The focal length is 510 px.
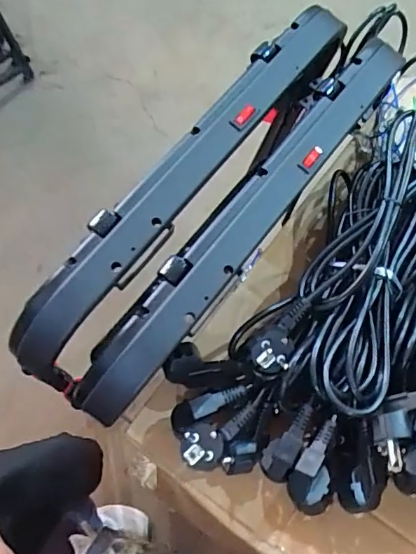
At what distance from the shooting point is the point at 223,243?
425 mm

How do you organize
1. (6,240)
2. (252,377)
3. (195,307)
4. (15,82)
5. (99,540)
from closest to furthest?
(195,307), (252,377), (99,540), (6,240), (15,82)

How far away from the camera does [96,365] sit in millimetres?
406

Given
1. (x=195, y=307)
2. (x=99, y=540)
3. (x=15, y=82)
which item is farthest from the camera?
(x=15, y=82)

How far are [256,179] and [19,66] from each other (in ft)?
5.521

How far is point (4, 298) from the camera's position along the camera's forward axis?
1615 millimetres

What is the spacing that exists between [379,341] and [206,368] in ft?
0.506

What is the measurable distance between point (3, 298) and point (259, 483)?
52.82 inches

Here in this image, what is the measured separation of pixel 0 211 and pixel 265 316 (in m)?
1.369

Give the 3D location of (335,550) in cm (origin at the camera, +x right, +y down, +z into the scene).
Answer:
(11.3, 24.1, 43.7)

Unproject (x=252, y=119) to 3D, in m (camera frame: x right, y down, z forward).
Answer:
(0.041, -0.143, 0.467)

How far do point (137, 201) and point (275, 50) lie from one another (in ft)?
0.690

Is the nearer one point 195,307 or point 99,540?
point 195,307

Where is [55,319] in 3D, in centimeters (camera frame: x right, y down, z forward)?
(-12.5, 3.5, 43.1)

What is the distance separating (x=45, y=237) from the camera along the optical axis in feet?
5.254

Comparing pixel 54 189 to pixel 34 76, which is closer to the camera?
pixel 54 189

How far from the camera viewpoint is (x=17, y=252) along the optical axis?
63.45 inches

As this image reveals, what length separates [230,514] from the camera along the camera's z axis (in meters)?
0.450

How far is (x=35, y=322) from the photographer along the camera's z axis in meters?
0.431

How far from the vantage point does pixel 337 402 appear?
0.413 m

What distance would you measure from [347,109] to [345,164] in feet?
0.401

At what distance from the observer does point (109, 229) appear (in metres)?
0.427

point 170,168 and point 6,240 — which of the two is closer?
point 170,168
